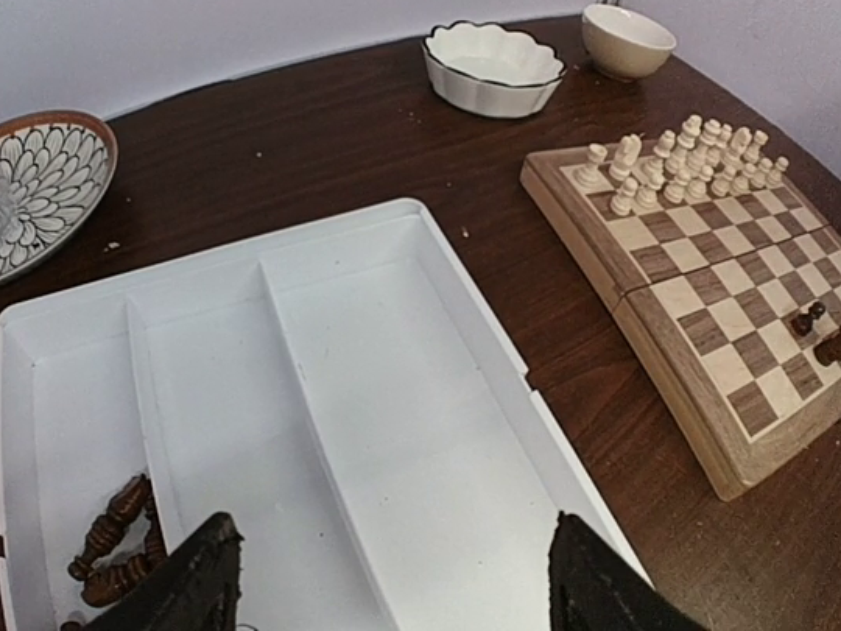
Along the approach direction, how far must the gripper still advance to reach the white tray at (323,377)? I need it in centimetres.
roughly 17.0 cm

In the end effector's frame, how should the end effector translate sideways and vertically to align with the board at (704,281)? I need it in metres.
right by 0.213 m, then down by 0.050 m

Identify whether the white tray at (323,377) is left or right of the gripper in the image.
left

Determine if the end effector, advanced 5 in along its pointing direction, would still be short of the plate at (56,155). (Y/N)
Y

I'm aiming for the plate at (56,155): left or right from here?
left

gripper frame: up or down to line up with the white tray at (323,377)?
down

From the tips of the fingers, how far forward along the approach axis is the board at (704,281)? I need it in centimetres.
roughly 22.8 cm

